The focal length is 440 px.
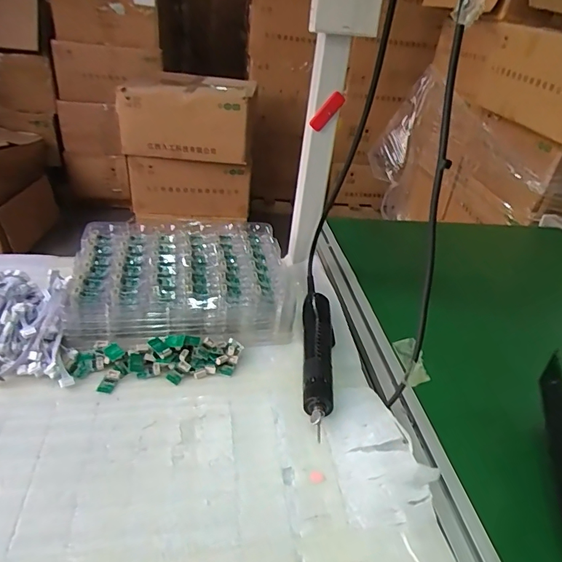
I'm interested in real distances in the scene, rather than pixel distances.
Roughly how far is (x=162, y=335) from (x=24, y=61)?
2277 millimetres

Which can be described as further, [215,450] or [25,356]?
[25,356]

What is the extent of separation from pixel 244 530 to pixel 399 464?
0.543 feet

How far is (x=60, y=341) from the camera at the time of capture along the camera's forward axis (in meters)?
0.532

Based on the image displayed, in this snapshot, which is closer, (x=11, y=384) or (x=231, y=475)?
(x=231, y=475)

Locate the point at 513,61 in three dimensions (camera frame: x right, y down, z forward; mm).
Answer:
(865, -816, 1653)

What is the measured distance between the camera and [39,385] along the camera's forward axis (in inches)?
19.38

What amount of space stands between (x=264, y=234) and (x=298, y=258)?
90 mm

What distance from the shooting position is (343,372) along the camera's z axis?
0.553 meters

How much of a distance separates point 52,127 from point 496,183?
90.30 inches

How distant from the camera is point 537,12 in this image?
1777 mm

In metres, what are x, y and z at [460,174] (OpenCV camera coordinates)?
(0.817, -0.486, 2.025)

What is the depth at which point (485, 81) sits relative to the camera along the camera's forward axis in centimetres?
181.0

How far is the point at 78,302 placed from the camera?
0.531m

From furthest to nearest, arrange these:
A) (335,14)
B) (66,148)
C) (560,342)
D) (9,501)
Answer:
(66,148), (560,342), (335,14), (9,501)

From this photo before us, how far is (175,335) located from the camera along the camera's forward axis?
0.542 meters

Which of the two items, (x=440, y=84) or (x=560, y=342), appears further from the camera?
(x=440, y=84)

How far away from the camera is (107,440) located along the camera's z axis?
0.439 meters

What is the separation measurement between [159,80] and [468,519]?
227.7cm

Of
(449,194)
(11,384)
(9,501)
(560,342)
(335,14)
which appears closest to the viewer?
(9,501)

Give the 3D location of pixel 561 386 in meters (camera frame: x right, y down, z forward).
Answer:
(0.311, 0.118, 0.493)

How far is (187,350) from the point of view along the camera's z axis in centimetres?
53.5

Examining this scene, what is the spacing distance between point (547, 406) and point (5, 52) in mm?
2647
